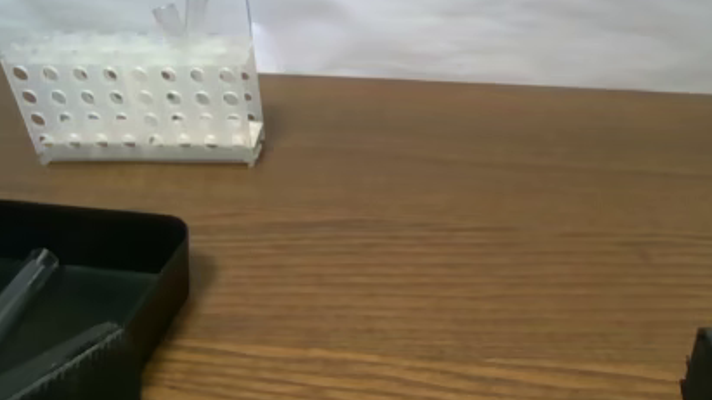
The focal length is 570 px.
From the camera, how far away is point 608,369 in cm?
29.5

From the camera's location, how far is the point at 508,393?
0.29 meters

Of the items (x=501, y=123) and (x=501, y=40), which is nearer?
(x=501, y=123)

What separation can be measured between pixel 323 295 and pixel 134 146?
0.780 ft

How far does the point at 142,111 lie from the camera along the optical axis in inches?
18.67

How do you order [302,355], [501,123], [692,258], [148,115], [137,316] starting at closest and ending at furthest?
[137,316]
[302,355]
[692,258]
[148,115]
[501,123]

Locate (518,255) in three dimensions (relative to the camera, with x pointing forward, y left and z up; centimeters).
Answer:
(37.4, -11.0, -3.7)

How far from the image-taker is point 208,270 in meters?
0.37

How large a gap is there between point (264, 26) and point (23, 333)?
0.39 meters

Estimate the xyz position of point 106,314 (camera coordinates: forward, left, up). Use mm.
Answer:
(345, 143, -66)

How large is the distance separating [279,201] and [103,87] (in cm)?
17.0

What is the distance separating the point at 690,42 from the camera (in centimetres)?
55.2

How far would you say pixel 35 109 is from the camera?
18.85 inches

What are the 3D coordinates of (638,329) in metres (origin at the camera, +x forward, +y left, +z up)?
(0.317, -0.164, -0.076)

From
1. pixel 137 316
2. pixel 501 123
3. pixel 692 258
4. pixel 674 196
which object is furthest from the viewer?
pixel 501 123

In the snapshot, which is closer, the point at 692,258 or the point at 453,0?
the point at 692,258

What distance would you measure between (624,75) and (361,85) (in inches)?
11.20

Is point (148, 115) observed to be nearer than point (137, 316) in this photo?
No

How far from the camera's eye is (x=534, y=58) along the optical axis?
59.0cm

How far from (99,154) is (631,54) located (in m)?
0.52

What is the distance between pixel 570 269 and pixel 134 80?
35.6 centimetres

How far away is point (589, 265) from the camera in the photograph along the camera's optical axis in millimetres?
363

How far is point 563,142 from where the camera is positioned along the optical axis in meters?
0.50
